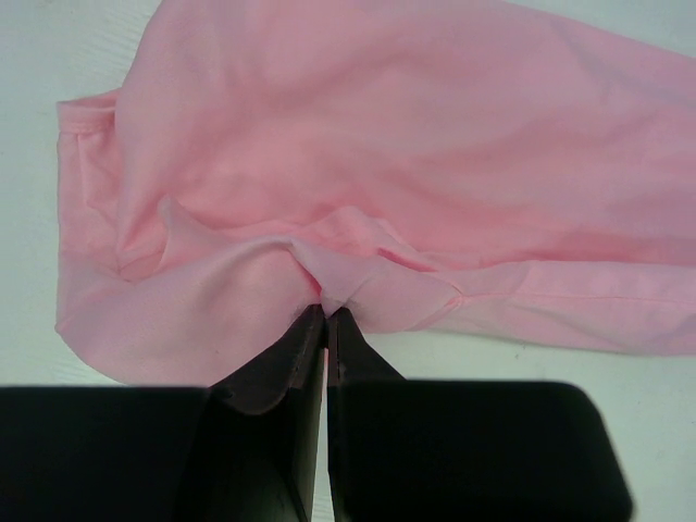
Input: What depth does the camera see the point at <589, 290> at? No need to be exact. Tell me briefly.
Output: Roughly 0.25m.
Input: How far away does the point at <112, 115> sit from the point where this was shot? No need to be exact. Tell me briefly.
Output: Approximately 0.22m.
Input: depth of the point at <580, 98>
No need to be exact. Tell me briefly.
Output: Depth: 0.24m.
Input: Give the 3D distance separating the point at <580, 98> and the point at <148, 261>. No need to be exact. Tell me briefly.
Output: Approximately 0.26m.
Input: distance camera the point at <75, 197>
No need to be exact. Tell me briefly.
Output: 0.22m.
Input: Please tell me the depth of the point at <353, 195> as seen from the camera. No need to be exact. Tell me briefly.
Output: Roughly 0.23m from the viewpoint.
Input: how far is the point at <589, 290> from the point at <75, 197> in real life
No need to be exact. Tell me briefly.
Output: Roughly 0.29m.
